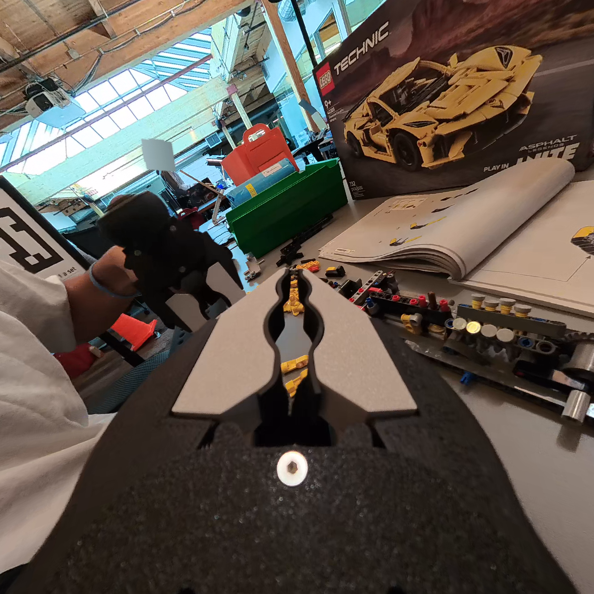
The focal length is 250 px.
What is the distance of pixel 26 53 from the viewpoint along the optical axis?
10.171ft

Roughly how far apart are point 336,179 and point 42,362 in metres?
0.579

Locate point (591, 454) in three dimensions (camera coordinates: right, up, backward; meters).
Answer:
(0.141, -0.076, -0.120)

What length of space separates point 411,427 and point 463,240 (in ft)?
0.764

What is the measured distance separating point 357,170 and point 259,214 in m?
0.231

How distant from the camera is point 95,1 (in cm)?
298.8

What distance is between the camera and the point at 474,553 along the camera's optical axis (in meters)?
0.040

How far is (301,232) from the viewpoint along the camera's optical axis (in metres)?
0.542

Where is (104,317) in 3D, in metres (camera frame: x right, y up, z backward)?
(-0.281, -0.030, -0.363)

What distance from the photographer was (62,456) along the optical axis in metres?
0.217

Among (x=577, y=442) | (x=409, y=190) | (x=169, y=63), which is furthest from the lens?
(x=169, y=63)

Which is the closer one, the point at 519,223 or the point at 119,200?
the point at 119,200

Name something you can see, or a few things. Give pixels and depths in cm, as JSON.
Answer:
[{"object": "open instruction booklet", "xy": [450, 231], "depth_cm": 25.0}, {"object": "chassis", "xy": [482, 328], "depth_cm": 15.4}]

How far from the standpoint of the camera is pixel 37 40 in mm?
3293

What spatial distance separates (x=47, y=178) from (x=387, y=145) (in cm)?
699.3

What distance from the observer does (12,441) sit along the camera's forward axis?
0.195 meters

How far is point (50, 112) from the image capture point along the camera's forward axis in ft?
11.076

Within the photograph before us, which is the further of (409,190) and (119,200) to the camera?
(409,190)
